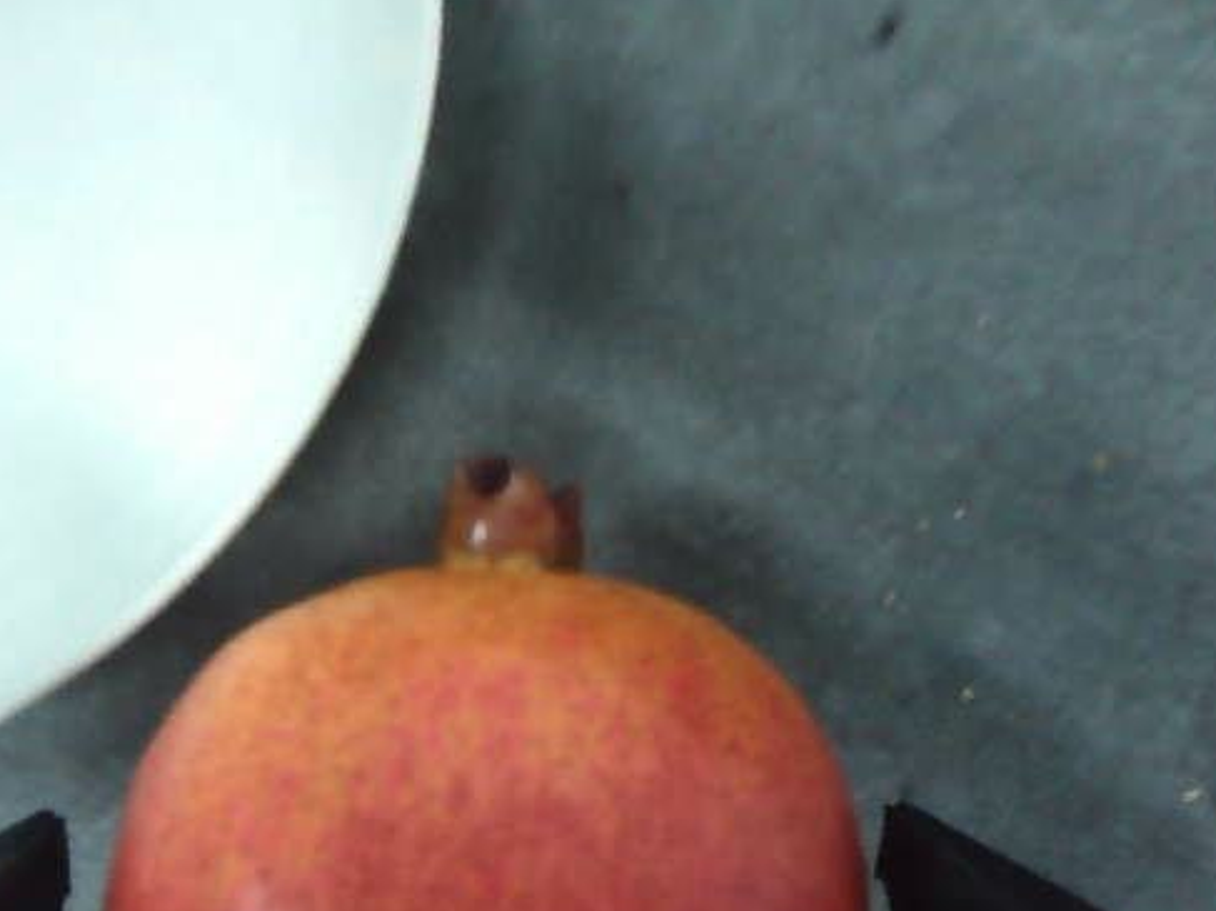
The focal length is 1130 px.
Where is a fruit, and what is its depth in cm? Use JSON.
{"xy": [490, 872], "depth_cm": 8.4}
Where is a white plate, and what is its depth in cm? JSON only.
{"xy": [31, 253], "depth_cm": 15.8}
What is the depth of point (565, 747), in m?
0.089
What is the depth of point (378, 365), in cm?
15.7
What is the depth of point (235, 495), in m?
0.133
